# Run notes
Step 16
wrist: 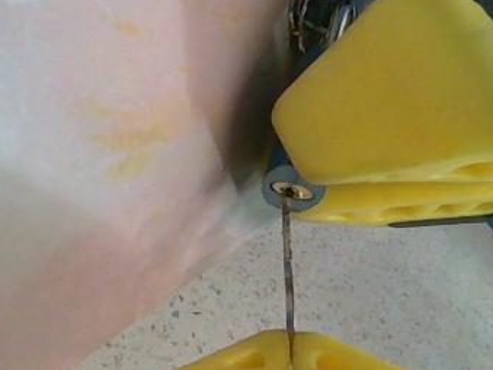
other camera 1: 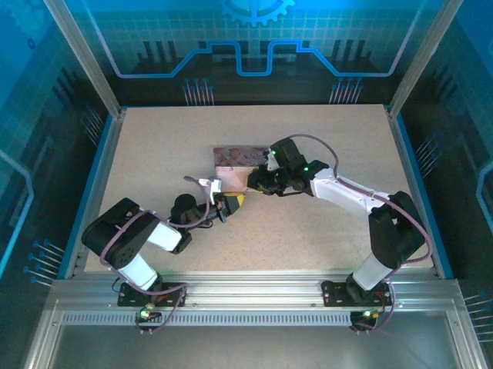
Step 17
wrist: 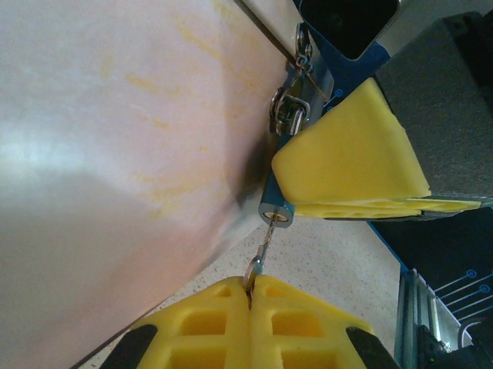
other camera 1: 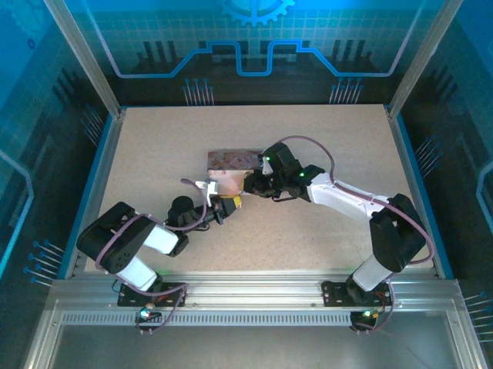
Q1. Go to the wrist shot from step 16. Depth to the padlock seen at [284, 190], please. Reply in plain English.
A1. The camera is 11 cm from the padlock seen at [284, 190].

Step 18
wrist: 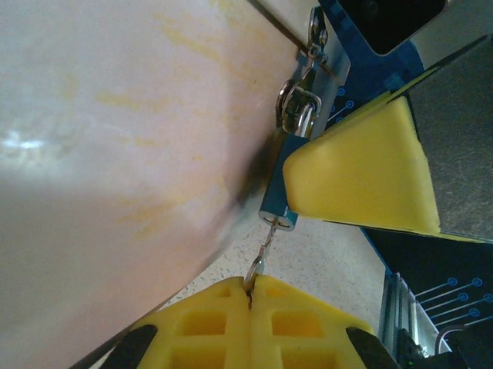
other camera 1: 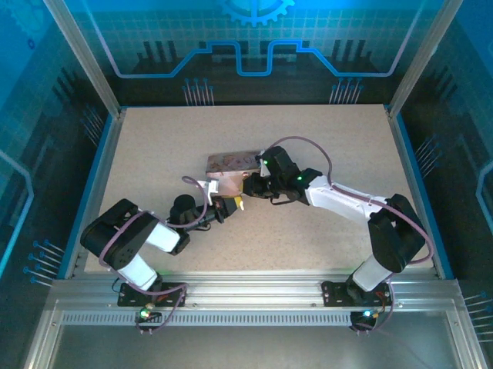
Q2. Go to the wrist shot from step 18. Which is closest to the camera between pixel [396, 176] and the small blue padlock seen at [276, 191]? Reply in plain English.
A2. Going with pixel [396, 176].

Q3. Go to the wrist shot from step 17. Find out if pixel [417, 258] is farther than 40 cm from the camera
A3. yep

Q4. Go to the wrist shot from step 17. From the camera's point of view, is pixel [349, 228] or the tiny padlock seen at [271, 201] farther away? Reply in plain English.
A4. Pixel [349, 228] is further.

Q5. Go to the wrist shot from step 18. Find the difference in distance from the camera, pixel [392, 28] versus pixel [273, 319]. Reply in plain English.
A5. The gap is 7 cm.

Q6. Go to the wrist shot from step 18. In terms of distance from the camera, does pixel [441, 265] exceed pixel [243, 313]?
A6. yep

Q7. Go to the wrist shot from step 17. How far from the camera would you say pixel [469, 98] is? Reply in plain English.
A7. Pixel [469, 98] sits about 9 cm away.

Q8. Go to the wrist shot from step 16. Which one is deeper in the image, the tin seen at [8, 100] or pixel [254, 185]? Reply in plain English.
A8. Pixel [254, 185], by depth.

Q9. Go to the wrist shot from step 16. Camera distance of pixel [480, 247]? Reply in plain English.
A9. 58 cm from the camera.

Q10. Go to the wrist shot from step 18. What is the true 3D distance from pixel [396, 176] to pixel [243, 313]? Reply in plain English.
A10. Roughly 5 cm in a straight line.

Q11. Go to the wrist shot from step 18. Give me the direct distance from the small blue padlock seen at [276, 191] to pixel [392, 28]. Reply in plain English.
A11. Looks like 10 cm.

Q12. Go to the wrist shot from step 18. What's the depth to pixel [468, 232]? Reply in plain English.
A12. 7 cm or so.

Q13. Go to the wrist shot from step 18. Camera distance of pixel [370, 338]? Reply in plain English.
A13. I'd say 6 cm.

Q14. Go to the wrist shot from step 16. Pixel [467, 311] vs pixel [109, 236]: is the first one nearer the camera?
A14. nope

